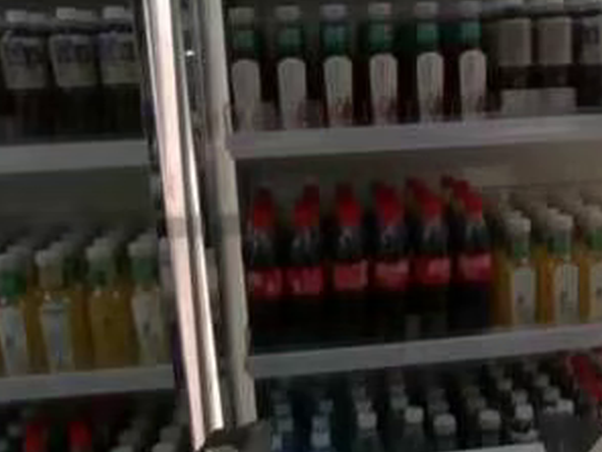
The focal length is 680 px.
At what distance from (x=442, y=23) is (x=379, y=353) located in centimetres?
54.9

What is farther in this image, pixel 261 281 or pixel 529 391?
pixel 529 391

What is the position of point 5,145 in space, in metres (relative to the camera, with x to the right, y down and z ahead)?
(-0.444, -0.119, 1.108)

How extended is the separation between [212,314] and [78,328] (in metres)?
0.260

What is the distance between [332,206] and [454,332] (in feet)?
1.327

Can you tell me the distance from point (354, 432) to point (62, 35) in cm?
78.5

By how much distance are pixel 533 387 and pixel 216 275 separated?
645 mm

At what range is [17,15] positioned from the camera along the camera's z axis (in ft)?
3.701

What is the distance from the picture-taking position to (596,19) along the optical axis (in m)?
1.078

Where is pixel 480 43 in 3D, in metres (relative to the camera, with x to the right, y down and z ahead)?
(0.302, -0.303, 1.122)

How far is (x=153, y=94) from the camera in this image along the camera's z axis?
37.59 inches

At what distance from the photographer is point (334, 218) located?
1150 mm

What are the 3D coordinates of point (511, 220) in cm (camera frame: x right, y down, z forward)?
(35.8, -0.9, 111.4)

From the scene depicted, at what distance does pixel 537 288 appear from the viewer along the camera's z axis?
3.644 ft

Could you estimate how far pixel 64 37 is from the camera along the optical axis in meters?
1.108

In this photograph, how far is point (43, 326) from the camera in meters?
1.129

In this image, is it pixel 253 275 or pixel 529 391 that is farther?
pixel 529 391

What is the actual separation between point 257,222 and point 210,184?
0.310ft

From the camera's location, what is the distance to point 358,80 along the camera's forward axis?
44.58 inches

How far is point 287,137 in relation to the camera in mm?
1094

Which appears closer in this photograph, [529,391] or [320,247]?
[320,247]
